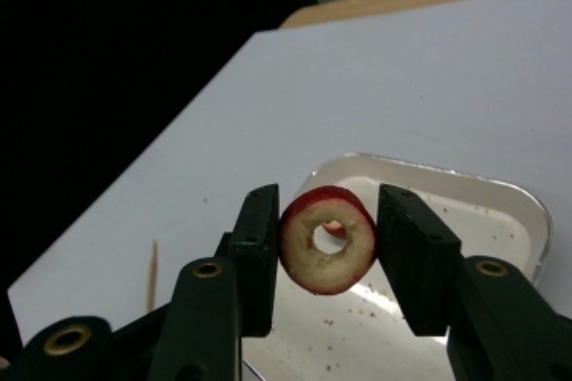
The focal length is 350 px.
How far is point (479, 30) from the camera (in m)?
0.291
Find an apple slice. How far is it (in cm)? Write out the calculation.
Position in the image: (324, 273)
Edge pixels: (328, 186), (328, 294)
Size in pixels = 294 - 186 = 108 px
Real size: about 2.6 cm
Distance from the camera = focal length * real size / size in pixels = 350 * 2.6 / 108 = 8.4 cm
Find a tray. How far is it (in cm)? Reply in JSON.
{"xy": [340, 337], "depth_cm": 18.5}
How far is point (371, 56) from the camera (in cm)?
35.2
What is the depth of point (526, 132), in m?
0.210
